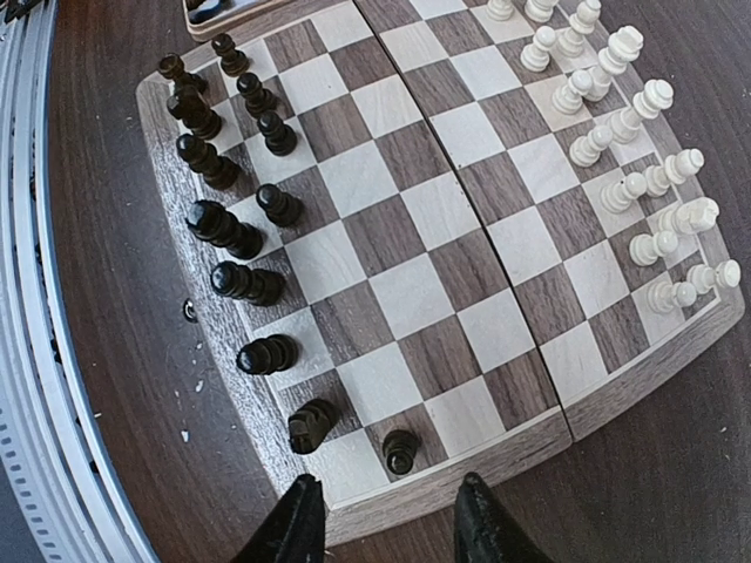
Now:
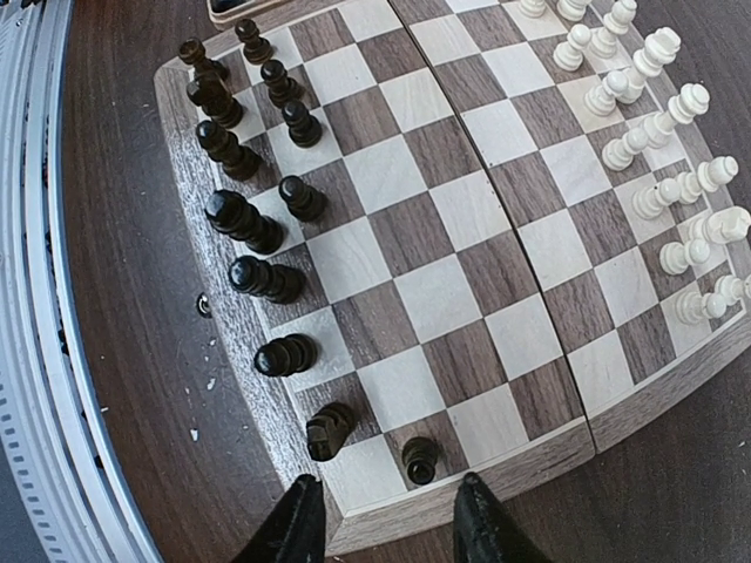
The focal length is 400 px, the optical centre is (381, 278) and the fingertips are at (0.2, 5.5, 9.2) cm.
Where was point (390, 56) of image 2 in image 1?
[361, 64]
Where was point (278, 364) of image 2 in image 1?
[259, 362]
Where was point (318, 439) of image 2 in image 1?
[299, 432]
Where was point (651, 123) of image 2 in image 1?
[618, 119]
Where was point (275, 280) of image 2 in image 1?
[254, 284]
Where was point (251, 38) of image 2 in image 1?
[227, 51]
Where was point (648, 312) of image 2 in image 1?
[619, 303]
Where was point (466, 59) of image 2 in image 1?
[435, 64]
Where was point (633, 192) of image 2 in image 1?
[600, 187]
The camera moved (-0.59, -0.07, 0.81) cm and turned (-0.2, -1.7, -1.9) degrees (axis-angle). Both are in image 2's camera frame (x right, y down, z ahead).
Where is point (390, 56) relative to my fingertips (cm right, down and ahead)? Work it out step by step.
Same point in image 1: (361, 64)
Lens distortion: too large to triangulate
Estimated depth ≈ 18.3 cm
Right of the camera ≈ 0.4 cm
Down from the camera ≈ -11.4 cm
Offset = (right, down, depth) − fingertips = (0.4, -11.4, 18.3) − (0.2, 5.5, 9.2) = (0.2, -16.9, 9.1) cm
Is that point where the fingertips would close? no
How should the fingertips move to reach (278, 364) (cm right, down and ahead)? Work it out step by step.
Same point in image 1: (259, 362)
Lens distortion: small
Without the rotation = (259, 362) rotated by (0.2, 1.7, 1.9) degrees = (269, 356)
Shift in x = 269 − 278 = -9 px, too small to triangulate
Estimated depth ≈ 13.2 cm
Right of the camera = (x − centre x) × depth / focal length = (278 − 381) × 13.2 / 400 = -3.4 cm
Down from the camera = (y − centre y) × depth / focal length = (364 − 278) × 13.2 / 400 = 2.8 cm
Offset = (right, down, depth) − fingertips = (-3.4, 2.8, 13.2) − (0.2, 5.5, 9.2) = (-3.6, -2.7, 4.0) cm
Is that point where the fingertips would close? no
